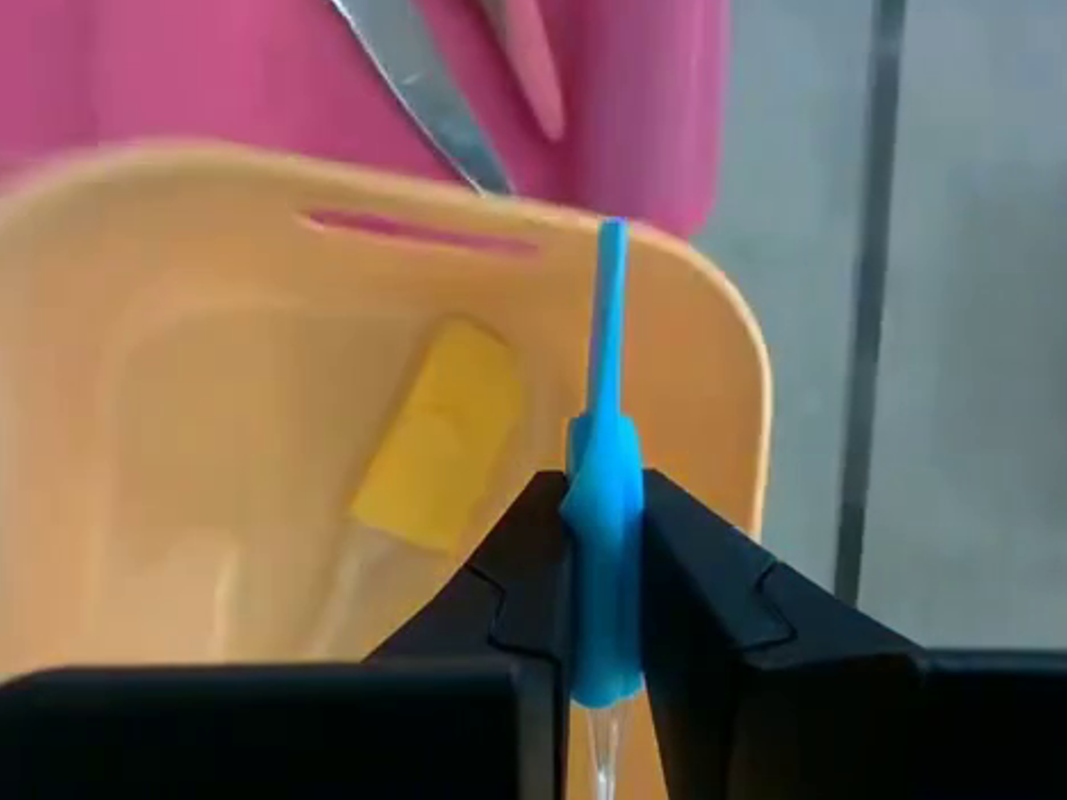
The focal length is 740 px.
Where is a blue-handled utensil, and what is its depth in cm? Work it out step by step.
Location: (607, 472)
Endpoints: (561, 509), (644, 509)
Size in pixels = 644 − 561 = 83 px
True size ≈ 1.0 cm
Distance = focal length × true size / size in pixels = 740 × 1.0 / 83 = 8.9 cm
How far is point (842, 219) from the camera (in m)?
1.497
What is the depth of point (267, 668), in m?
0.037
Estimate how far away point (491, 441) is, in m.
0.206
